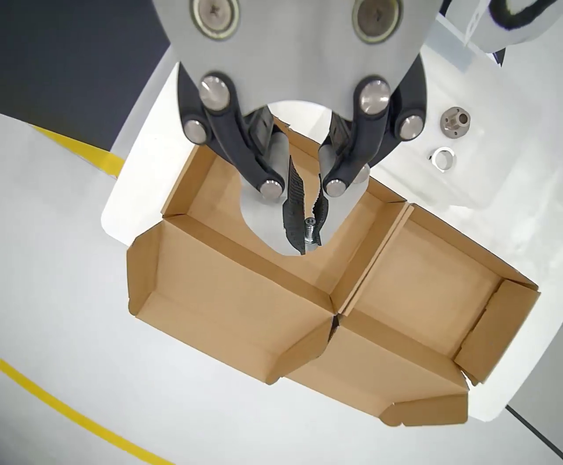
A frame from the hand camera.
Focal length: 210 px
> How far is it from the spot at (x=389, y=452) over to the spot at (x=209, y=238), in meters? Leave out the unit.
1.848
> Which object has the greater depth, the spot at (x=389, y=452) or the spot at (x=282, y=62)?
spot at (x=389, y=452)
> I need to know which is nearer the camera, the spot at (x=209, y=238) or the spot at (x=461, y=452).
spot at (x=209, y=238)
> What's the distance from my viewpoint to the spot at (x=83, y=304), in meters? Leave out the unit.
1.056
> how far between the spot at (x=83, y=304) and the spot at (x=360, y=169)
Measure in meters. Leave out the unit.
1.595
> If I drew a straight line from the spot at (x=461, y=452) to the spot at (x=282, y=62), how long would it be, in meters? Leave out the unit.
2.344
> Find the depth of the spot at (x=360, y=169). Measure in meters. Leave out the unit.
0.081
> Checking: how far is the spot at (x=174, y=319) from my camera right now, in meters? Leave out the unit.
0.426
